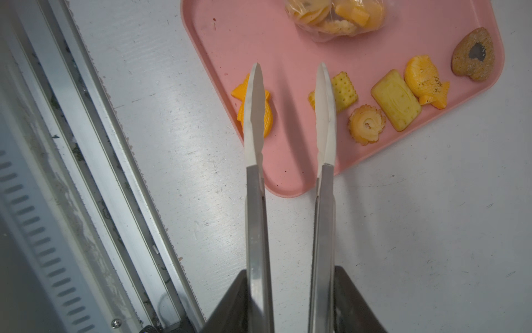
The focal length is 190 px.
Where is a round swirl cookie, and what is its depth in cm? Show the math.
Position in the image: (367, 124)
Edges: (349, 116), (381, 132)
Size in pixels = √((381 - 349)² + (132 - 116)²) = 36 px
True size ≈ 3.8 cm
Distance from the camera = focal length · true size / size in pixels = 190 · 3.8 / 36 = 20.1 cm
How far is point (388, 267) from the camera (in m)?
0.242
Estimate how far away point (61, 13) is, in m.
0.205
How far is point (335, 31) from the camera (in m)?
0.181
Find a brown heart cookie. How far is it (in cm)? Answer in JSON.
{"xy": [473, 55], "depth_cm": 21.5}
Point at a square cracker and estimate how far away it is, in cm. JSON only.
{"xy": [344, 92], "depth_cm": 20.6}
